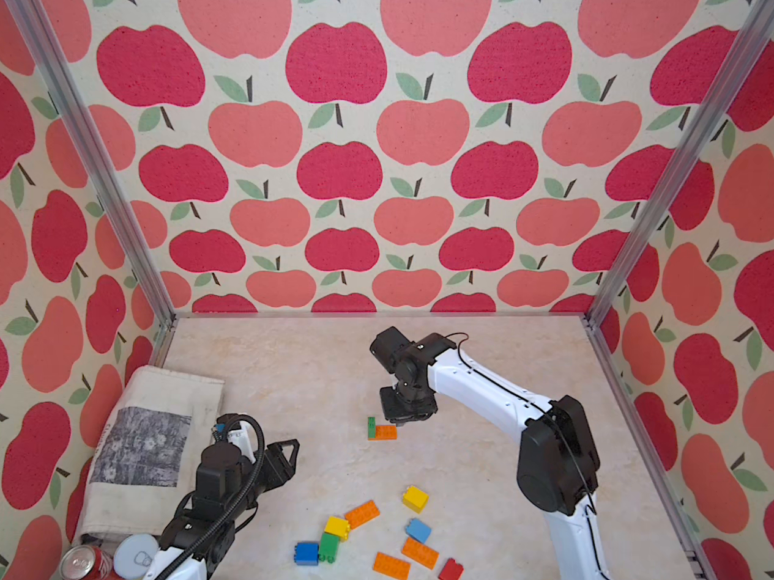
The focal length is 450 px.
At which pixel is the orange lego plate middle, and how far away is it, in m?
(413, 549), 0.834 m
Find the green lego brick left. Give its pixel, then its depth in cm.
(328, 547), 82.4 cm
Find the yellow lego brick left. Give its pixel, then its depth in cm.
(334, 525), 84.7 cm
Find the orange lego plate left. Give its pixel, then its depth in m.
(365, 514), 0.880 m
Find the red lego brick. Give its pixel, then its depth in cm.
(450, 575), 80.4 cm
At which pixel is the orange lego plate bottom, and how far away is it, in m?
(393, 568), 0.812 m
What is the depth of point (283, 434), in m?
1.007
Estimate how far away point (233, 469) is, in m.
0.637
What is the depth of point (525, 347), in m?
1.168
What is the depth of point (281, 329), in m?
1.216
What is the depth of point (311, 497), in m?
0.913
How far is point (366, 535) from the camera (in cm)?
86.2
